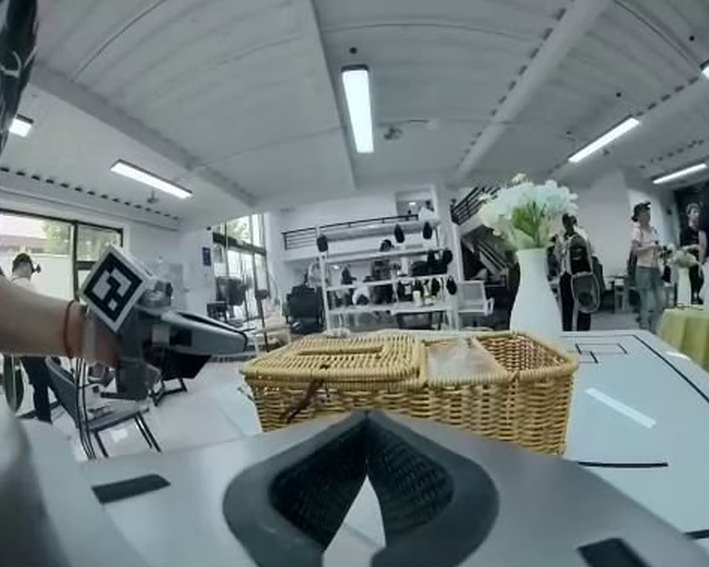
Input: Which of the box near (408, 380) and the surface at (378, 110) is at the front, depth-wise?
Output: The box near (408, 380)
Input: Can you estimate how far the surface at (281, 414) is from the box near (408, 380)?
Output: Around 0.13 metres
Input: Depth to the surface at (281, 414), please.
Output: Around 0.19 metres
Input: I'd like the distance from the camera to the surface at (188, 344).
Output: Around 0.21 metres
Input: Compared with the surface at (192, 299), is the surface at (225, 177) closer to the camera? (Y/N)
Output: Y
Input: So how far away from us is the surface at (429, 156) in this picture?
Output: Around 3.23 metres
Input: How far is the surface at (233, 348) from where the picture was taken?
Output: Around 0.24 metres
